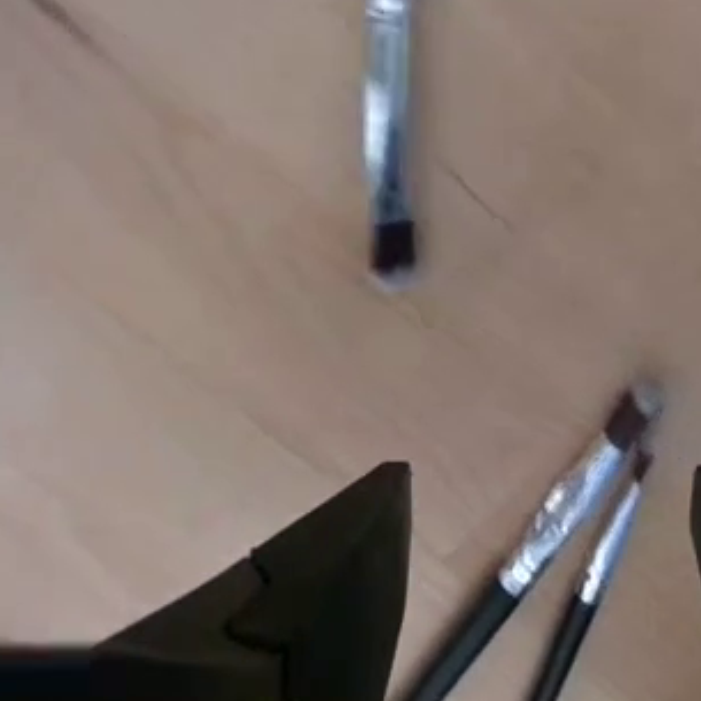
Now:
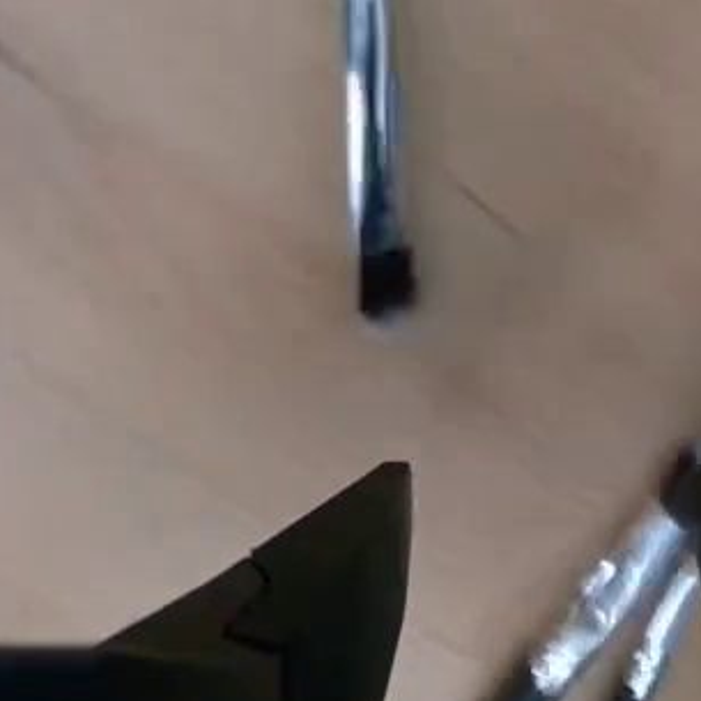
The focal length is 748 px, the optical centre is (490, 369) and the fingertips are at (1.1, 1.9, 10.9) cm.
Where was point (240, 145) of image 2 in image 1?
[282, 134]
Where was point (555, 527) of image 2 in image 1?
[521, 452]
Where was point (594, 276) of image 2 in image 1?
[557, 246]
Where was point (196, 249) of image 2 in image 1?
[243, 215]
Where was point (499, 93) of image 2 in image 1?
[488, 102]
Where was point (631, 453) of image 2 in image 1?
[584, 391]
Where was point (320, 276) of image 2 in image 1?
[340, 241]
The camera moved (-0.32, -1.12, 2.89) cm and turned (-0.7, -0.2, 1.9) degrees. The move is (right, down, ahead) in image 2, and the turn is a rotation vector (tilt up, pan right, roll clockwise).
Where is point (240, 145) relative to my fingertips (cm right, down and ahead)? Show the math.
Match in image 1: (282, 134)
Lens distortion: small
With the camera's turn undone = (282, 134) rotated by (0.7, 0.2, -1.9) degrees = (276, 131)
Parallax in x = 276 − 240 = 36 px
Pixels from centre = 276 − 490 = -214 px
Depth = (focal length × move right − pixels from centre × move ahead) / parallax = (748 × (-0.32) − (-214) × 2.89) / 36 = (-239.36 − (-618.46)) / 36 = 379.1 / 36 = 10.5 cm
Right of the camera = (x − centre x) × depth / focal length = (240 − 490) × 10.5 / 748 = -3.5 cm
Down from the camera = (y − centre y) × depth / focal length = (145 − 369) × 10.5 / 748 = -3.1 cm
Offset = (right, down, depth) − fingertips = (-3.5, -3.1, 10.5) − (1.1, 1.9, 10.9) = (-4.6, -5.0, -0.4) cm
Between the fingers? no
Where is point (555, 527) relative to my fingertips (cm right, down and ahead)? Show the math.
Match in image 1: (521, 452)
Lens distortion: small
With the camera's turn undone = (521, 452) rotated by (0.7, 0.2, -1.9) degrees = (526, 442)
Parallax in y = 442 − 527 = -85 px
Pixels from centre = 442 − 369 = 73 px
Depth = (focal length × move down − pixels from centre × move ahead) / parallax = (748 × (-1.12) − 73 × 2.89) / (-85) = (-837.76 − 210.97) / (-85) = -1048.73 / (-85) = 12.3 cm
Right of the camera = (x − centre x) × depth / focal length = (555 − 490) × 12.3 / 748 = 1.1 cm
Down from the camera = (y − centre y) × depth / focal length = (527 − 369) × 12.3 / 748 = 2.6 cm
Offset = (right, down, depth) − fingertips = (1.1, 2.6, 12.3) − (1.1, 1.9, 10.9) = (0.0, 0.7, 1.4) cm
Between the fingers? maybe
